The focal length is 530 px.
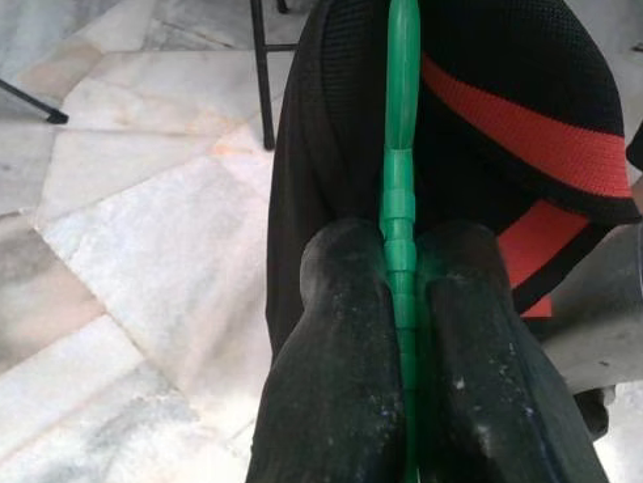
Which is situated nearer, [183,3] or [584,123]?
[584,123]

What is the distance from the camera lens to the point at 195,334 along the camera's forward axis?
0.82 metres

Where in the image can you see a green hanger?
[402,110]

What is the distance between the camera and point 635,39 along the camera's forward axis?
3.677 ft

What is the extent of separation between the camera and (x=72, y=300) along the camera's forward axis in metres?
0.86

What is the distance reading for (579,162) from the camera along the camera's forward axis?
116 millimetres

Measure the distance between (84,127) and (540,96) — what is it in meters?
1.09

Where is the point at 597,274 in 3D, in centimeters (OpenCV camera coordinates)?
(15.5, 1.8, 28.4)

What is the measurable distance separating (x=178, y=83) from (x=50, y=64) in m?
0.30

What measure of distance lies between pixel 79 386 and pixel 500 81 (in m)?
0.82

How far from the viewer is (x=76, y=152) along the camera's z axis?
3.353 feet

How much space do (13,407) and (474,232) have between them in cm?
86.4

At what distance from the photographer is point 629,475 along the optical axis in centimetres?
69.8

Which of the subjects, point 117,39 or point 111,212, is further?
point 117,39

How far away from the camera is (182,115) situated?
1053mm

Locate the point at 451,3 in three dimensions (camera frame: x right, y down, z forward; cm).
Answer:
(2.6, -4.8, 10.3)

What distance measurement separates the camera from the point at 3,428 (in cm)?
76.2

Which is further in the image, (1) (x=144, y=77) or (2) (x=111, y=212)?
(1) (x=144, y=77)
